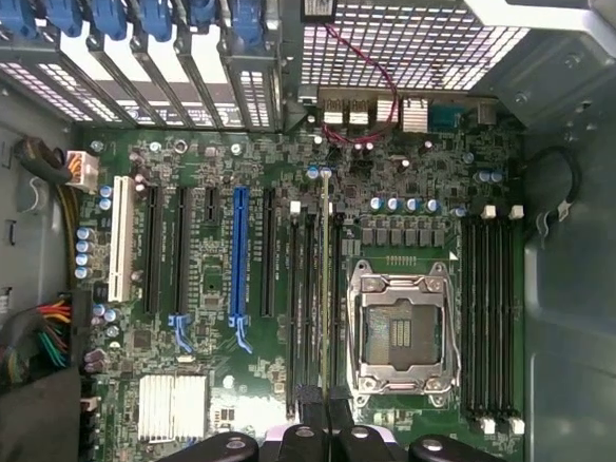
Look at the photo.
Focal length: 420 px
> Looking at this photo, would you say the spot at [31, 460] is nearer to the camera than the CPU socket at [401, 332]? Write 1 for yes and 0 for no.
1
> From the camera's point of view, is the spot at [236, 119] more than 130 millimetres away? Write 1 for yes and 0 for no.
1
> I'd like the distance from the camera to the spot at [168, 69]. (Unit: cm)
21.3 centimetres
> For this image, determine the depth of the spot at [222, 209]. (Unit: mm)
298 millimetres
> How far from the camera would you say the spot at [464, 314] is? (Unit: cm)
29.6 centimetres
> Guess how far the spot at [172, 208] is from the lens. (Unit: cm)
29.7 centimetres
